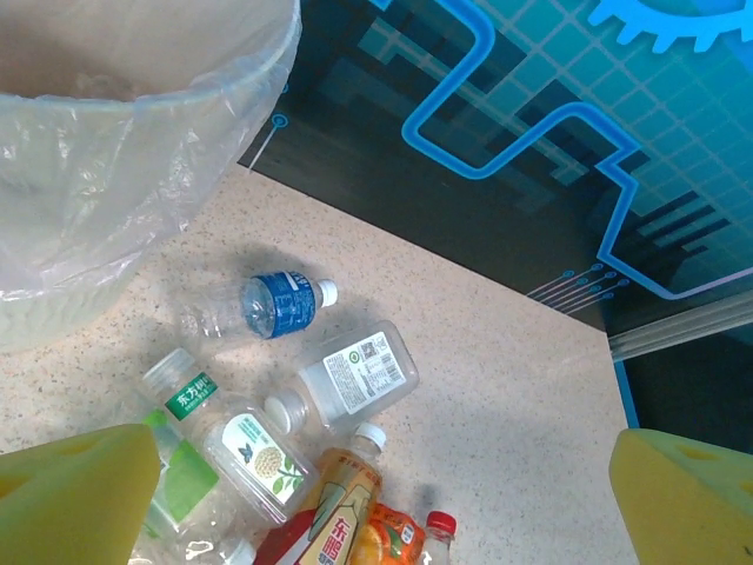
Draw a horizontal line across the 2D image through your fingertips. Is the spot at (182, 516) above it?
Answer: no
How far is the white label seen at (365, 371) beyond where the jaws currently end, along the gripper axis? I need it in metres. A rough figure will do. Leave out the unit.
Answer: 0.31
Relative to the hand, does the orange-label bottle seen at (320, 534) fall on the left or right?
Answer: left
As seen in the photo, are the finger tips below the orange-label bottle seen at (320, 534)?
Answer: no
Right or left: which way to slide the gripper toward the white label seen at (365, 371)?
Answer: left
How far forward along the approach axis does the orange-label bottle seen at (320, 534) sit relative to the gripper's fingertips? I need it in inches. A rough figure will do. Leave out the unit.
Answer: 6
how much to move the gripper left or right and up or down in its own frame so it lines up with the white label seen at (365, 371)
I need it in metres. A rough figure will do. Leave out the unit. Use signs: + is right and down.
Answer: [-0.02, 0.22]
